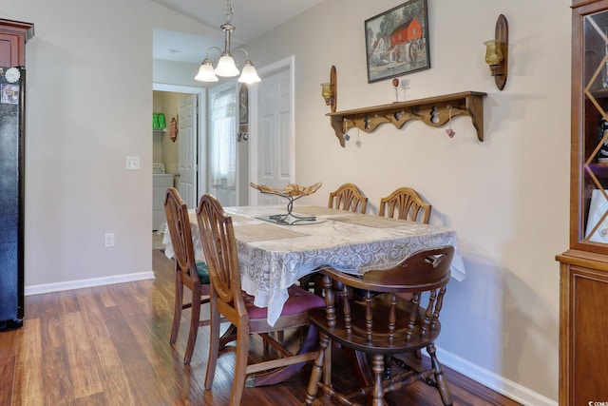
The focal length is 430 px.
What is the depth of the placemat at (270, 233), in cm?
203.5
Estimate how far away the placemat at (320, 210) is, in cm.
296.5
